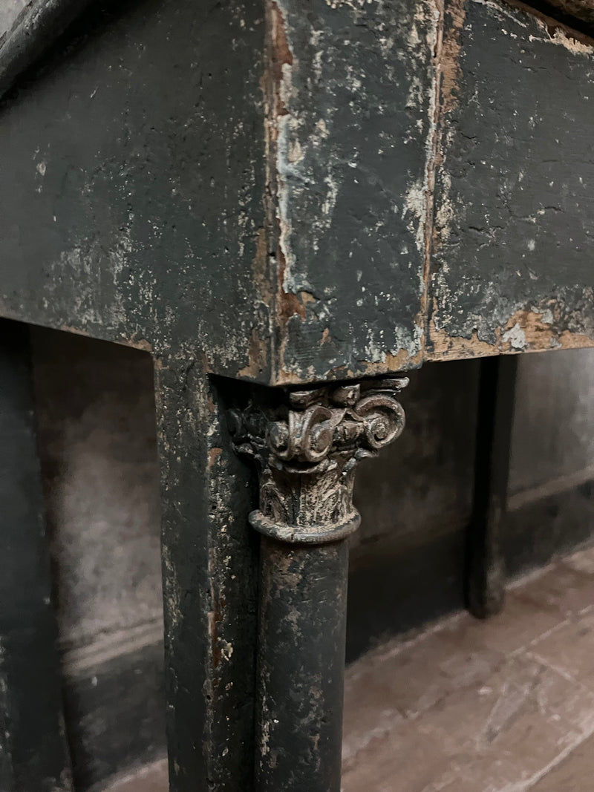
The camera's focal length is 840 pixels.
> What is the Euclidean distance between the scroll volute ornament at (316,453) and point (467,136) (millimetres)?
About 202 mm
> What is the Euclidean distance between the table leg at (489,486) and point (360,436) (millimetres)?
About 744 mm
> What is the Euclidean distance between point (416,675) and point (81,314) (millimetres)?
About 735 mm
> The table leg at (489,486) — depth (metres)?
About 1.188 m
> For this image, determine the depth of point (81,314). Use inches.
About 21.8 in
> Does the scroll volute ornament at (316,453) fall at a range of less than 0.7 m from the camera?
Yes
